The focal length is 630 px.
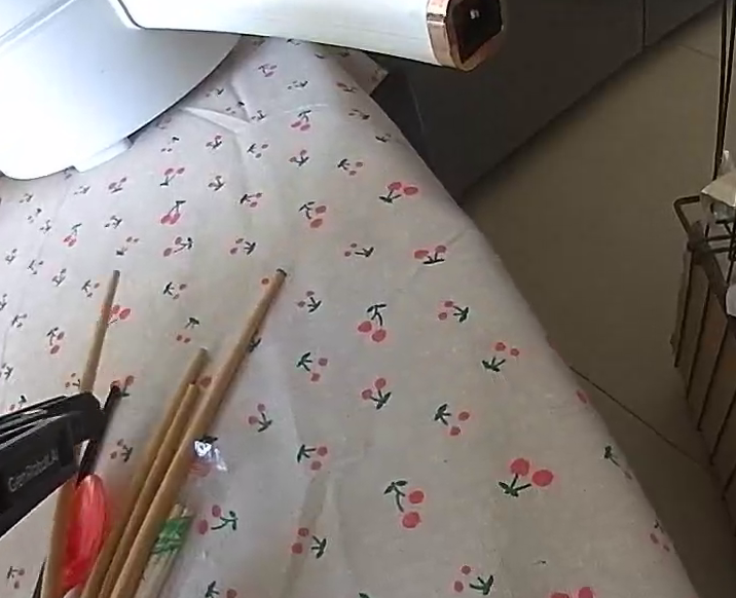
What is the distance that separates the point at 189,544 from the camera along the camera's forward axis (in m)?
0.21

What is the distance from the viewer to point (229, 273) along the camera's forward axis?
0.29m

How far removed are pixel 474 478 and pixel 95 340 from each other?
7.65 inches

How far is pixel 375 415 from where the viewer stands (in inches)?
8.88

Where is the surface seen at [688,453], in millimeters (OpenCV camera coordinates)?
(264, 113, 463)

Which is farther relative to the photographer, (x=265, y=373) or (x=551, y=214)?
(x=551, y=214)

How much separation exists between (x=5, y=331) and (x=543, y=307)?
44.8 cm

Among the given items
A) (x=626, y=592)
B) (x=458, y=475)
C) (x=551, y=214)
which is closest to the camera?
(x=626, y=592)

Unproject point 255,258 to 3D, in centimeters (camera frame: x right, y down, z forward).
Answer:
(-5.2, -2.0, 29.3)

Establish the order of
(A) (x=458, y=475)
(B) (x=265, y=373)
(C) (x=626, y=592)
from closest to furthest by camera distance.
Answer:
(C) (x=626, y=592) < (A) (x=458, y=475) < (B) (x=265, y=373)

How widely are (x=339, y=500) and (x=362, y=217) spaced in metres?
0.13

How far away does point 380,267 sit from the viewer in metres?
0.27

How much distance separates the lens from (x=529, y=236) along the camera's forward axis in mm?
631

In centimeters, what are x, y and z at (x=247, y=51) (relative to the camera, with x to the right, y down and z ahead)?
(-8.1, -17.7, 41.6)

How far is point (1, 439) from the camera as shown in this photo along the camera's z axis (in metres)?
0.14

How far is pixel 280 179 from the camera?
322mm

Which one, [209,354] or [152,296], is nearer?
[209,354]

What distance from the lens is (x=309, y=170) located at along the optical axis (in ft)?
1.05

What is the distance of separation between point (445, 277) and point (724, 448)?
0.28 meters

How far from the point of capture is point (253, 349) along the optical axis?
10.28 inches

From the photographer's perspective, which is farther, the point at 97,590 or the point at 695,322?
the point at 695,322

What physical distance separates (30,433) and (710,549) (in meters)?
0.47

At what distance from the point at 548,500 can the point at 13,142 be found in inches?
14.67
